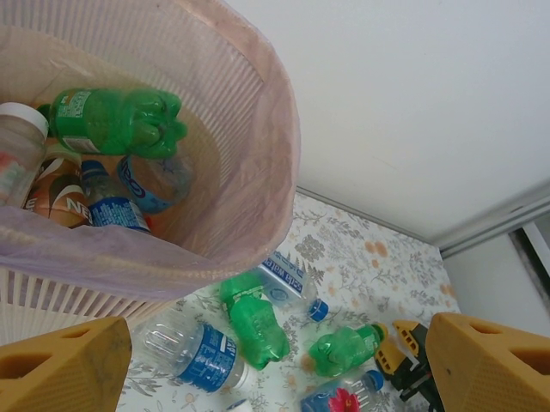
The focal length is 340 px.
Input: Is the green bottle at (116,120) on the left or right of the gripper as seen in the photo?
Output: Left
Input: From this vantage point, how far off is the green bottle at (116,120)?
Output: Around 28.1 centimetres
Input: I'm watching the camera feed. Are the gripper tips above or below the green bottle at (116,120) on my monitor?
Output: Below
